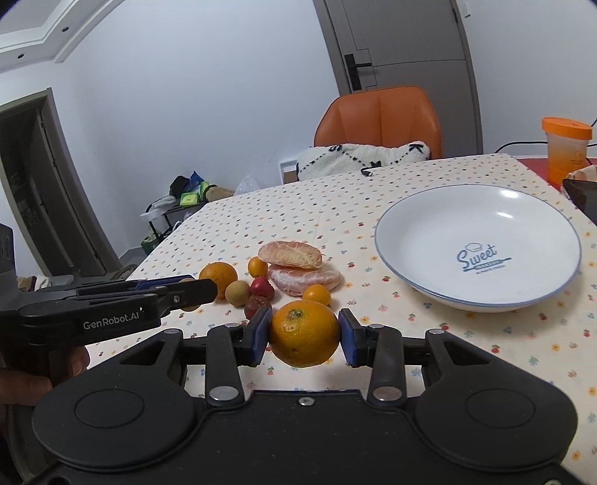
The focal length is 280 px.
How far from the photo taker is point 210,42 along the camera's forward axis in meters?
1.423

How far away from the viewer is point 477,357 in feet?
0.223

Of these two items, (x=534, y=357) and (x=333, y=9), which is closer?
(x=534, y=357)

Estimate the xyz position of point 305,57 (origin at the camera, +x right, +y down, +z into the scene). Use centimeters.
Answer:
(-0.8, -116.7, 143.8)

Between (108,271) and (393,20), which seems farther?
(108,271)

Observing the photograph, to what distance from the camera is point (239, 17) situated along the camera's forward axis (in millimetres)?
1312

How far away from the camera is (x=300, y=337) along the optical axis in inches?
4.64

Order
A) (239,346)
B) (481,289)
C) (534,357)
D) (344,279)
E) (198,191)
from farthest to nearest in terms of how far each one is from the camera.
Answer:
(198,191) > (344,279) > (481,289) > (534,357) > (239,346)

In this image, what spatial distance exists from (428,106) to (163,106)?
72.64 inches

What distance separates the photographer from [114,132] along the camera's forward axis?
72.37 inches

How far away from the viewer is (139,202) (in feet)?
7.171

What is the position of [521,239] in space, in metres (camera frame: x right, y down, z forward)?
(0.224, -0.007, 0.228)

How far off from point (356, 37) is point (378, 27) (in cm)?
15.5

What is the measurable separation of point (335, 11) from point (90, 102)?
7.205ft

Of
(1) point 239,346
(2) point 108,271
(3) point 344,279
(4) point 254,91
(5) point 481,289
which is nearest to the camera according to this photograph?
(1) point 239,346

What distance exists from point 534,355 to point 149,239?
8.205 feet

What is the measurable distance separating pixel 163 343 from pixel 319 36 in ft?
6.009

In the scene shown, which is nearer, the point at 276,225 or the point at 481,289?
the point at 481,289

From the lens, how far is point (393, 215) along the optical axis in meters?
0.288

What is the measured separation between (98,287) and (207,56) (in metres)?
1.929

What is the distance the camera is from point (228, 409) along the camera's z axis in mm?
52

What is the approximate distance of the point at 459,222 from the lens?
28.6 centimetres

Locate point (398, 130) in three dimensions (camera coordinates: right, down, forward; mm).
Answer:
(320, -408, 882)
